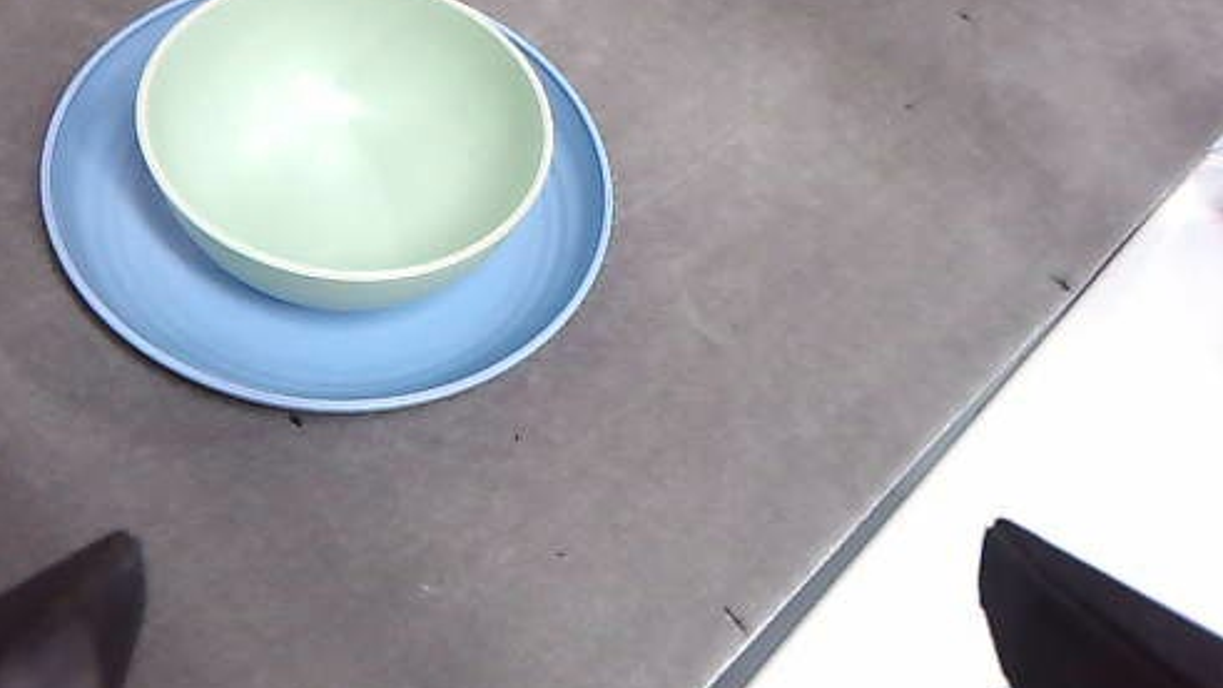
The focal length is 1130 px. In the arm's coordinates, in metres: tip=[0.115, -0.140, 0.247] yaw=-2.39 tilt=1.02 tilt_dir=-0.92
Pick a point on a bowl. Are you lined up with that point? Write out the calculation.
Bowl: pixel (344, 133)
Spot straight below the gripper: below the picture
Offset right in the picture ~ -0.056 m
Offset up in the picture ~ 0.264 m
Picture right, in the arm's axes = (cos(yaw), sin(yaw)) = (cos(-2.39), sin(-2.39)) = (-0.731, -0.683)
Picture up, in the arm's axes = (-sin(yaw), cos(yaw)) = (0.683, -0.731)
Move = offset right * picture right + offset up * picture up = -0.056 * (-0.731, -0.683) + 0.264 * (0.683, -0.731) = (0.221, -0.155) m
Target = tip + move = (0.115, -0.140) + (0.221, -0.155) = (0.336, -0.295) m
Length of the move = sqrt(0.221**2 + (-0.155)**2) = 0.270 m
Lined up (within 0.02 m)? 0.270 >= 0.02, so no
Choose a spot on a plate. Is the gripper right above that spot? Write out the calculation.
Plate: pixel (257, 347)
Spot straight below the gripper: below the picture
Offset right in the picture ~ -0.073 m
Offset up in the picture ~ 0.165 m
Picture right, in the arm's axes = (cos(yaw), sin(yaw)) = (cos(-2.39), sin(-2.39)) = (-0.731, -0.683)
Picture up, in the arm's axes = (-sin(yaw), cos(yaw)) = (0.683, -0.731)
Move = offset right * picture right + offset up * picture up = -0.073 * (-0.731, -0.683) + 0.165 * (0.683, -0.731) = (0.166, -0.071) m
Target = tip + move = (0.115, -0.140) + (0.166, -0.071) = (0.281, -0.211) m
Length of the move = sqrt(0.166**2 + (-0.071)**2) = 0.181 m
Lined up (within 0.02 m)? 0.181 >= 0.02, so no
